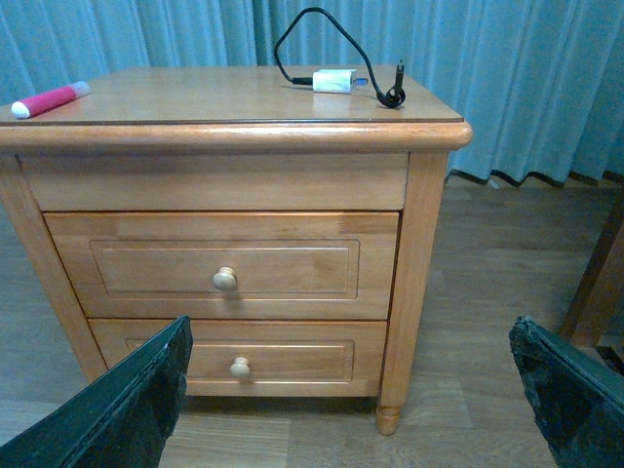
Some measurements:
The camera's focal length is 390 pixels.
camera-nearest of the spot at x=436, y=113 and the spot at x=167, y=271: the spot at x=436, y=113
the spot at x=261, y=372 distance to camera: 54.0 cm
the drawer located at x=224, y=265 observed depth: 44.0 cm
